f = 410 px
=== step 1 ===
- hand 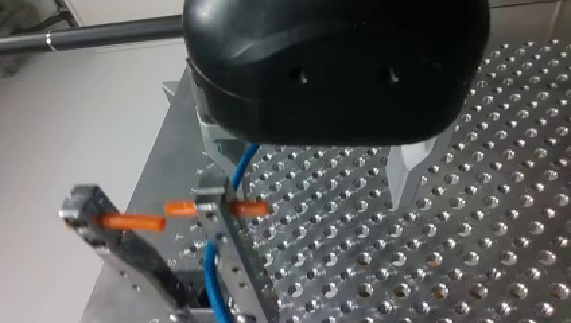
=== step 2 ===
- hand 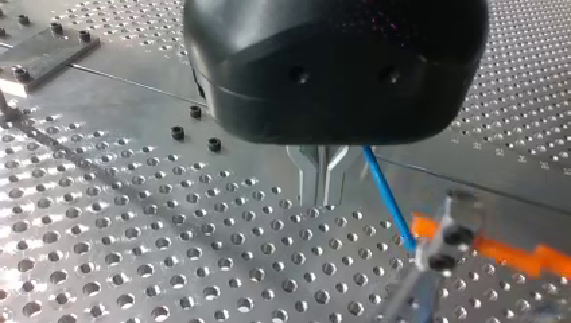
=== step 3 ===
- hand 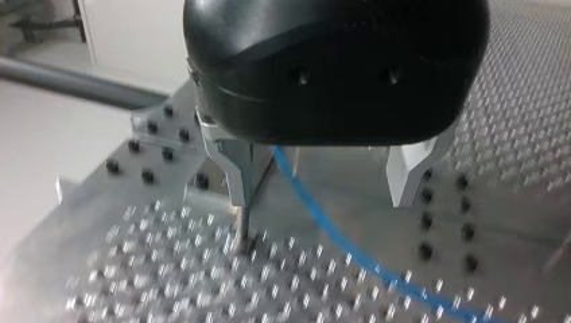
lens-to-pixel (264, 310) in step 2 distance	8.9 inches
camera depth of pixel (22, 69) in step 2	13.3 inches
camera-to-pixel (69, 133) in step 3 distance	58.6 inches
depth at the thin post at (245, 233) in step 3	10.5 inches
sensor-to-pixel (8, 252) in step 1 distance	49.5 inches
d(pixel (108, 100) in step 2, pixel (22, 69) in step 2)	2.9 inches
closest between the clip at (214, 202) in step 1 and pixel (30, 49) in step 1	the clip at (214, 202) in step 1
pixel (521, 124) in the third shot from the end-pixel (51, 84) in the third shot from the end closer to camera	pixel (521, 124) in the third shot from the end
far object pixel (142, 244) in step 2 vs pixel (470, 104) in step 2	pixel (470, 104) in step 2
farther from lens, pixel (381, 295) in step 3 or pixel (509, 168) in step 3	pixel (509, 168) in step 3
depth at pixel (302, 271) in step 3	10.4 inches
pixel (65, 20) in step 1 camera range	80.2 inches
